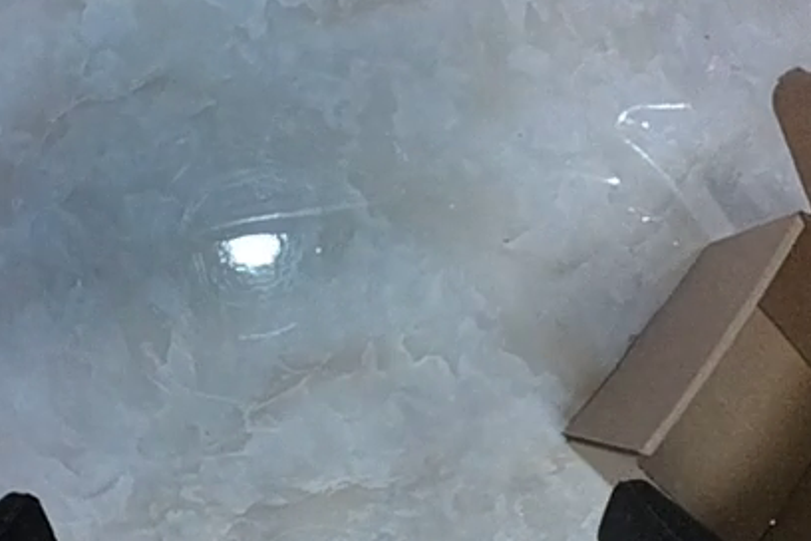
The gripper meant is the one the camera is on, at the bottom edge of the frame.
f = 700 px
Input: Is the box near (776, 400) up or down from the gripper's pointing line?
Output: down
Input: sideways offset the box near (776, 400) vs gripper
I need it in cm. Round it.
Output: right 20
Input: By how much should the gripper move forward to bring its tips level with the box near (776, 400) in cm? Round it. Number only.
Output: 12
